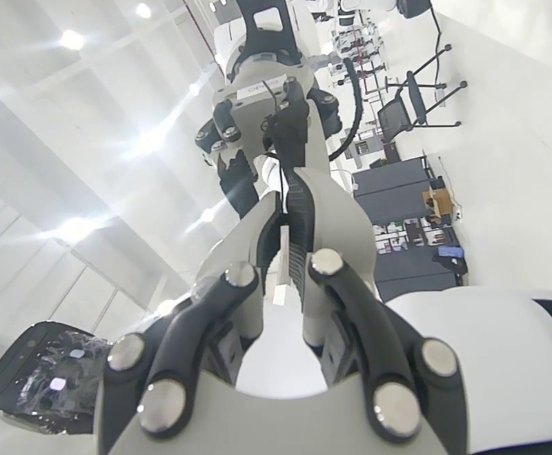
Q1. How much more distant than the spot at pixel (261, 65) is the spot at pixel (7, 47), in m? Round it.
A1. Depth difference is 3.5 metres.

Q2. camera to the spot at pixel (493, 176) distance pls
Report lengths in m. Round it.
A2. Estimated at 2.3 metres.

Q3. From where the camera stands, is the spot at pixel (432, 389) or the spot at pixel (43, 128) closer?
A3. The spot at pixel (432, 389) is closer.

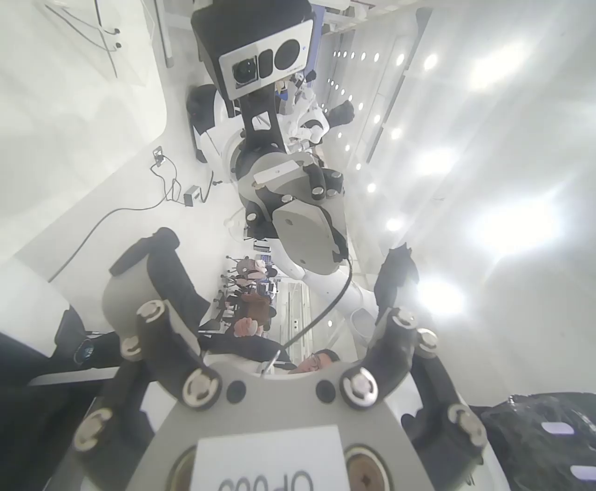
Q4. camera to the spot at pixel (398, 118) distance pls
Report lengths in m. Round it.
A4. Estimated at 5.2 metres.

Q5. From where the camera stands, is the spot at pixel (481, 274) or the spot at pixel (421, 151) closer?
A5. The spot at pixel (481, 274) is closer.

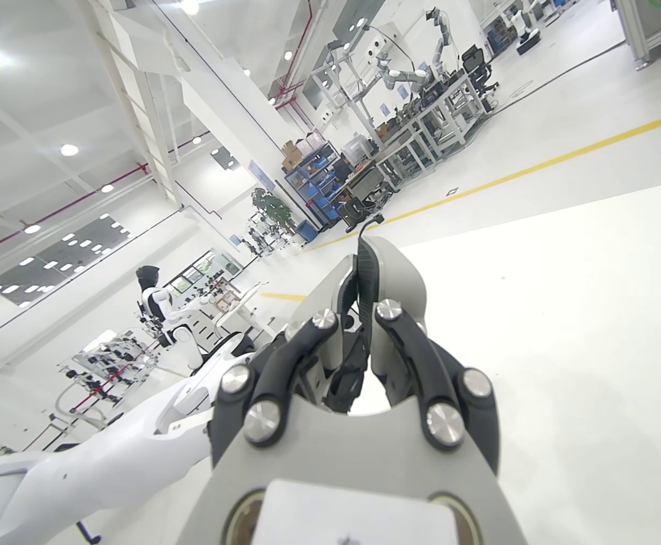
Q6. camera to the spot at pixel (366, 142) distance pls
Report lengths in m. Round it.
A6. Estimated at 4.2 metres.

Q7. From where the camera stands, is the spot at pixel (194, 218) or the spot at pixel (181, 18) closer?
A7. The spot at pixel (181, 18) is closer.

